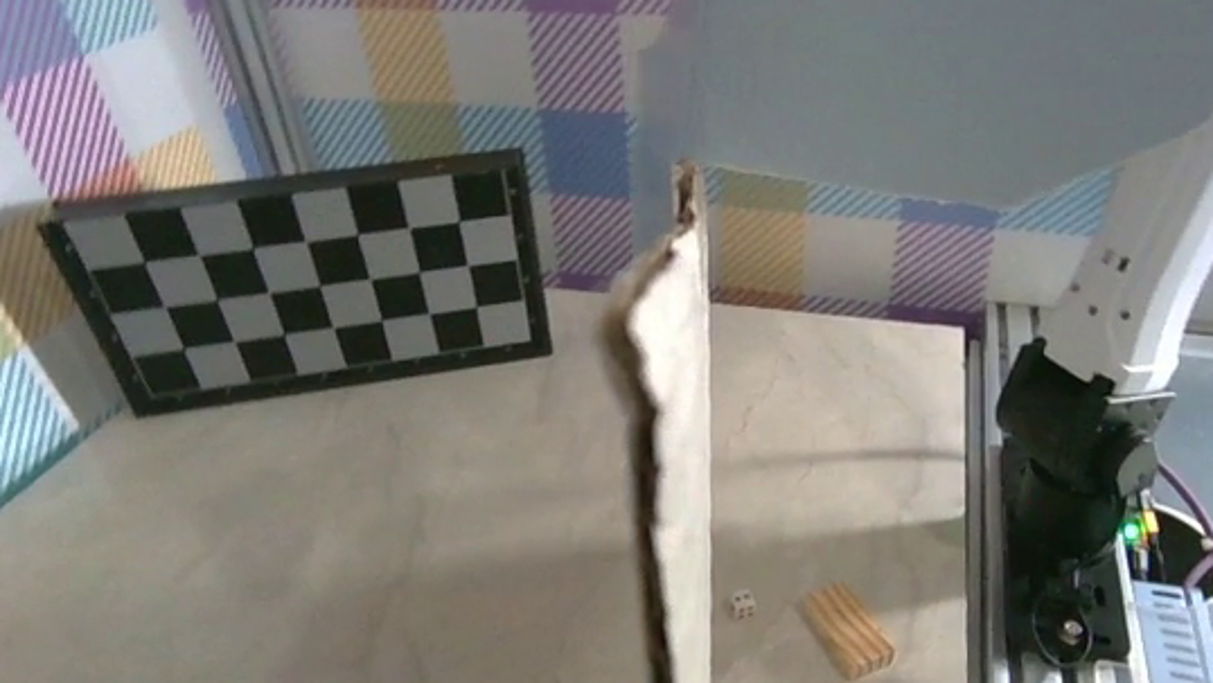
Between the full checkerboard panel and the wooden block, the more distant from the lens is the full checkerboard panel.
The width of the wooden block is 0.04 meters.
The straight-line distance between the tiny die at (742, 602) and the full checkerboard panel at (296, 280) is 0.44 meters.
The camera sees the tiny die at a depth of 0.57 meters.
